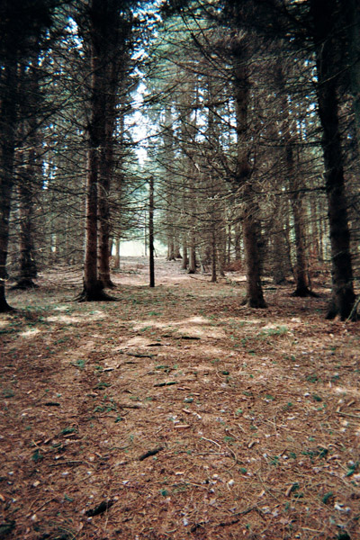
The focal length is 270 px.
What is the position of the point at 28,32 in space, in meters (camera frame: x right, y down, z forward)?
(-1.76, -2.76, 3.16)

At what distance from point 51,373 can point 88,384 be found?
0.80m

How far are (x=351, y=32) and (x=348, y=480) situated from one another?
509 cm

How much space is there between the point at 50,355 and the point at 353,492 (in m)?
4.77

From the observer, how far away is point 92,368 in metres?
4.57

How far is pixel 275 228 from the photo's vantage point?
10883 millimetres

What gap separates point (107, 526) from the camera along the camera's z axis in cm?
193

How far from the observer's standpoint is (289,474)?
7.80ft

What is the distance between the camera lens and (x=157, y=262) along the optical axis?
31516mm

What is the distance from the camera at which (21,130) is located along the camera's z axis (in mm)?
7820

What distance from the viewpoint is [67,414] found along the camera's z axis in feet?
10.9

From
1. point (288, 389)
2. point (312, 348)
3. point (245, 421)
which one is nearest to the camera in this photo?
point (245, 421)

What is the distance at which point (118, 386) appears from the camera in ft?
13.1

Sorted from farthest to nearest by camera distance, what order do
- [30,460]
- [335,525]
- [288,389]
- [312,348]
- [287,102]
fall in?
1. [287,102]
2. [312,348]
3. [288,389]
4. [30,460]
5. [335,525]

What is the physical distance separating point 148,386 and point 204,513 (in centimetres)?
207

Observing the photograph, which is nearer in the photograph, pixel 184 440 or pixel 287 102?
pixel 184 440

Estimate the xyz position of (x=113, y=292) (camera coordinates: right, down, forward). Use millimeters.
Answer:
(-3052, 1017, 12531)

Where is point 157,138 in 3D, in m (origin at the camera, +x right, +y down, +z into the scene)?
(-0.80, -4.58, 9.43)

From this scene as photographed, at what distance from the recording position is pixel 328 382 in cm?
404

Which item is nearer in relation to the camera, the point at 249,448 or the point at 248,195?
the point at 249,448

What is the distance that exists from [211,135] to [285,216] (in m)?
3.64

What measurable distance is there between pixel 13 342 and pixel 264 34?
723cm

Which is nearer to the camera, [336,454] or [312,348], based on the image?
[336,454]
